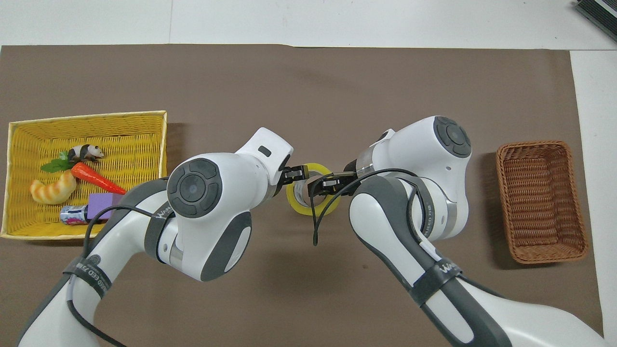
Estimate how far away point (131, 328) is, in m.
0.813
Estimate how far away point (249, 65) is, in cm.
92.5
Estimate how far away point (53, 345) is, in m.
0.332
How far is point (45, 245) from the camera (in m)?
0.841
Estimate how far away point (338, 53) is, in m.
0.930
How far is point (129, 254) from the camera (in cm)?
45.6
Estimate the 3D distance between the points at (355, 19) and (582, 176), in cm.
75.2
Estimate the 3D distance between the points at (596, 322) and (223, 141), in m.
1.066
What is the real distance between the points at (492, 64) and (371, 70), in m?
0.343
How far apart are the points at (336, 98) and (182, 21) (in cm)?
49.0
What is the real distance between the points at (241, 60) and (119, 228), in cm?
62.7
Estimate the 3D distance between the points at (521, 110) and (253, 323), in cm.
91.0
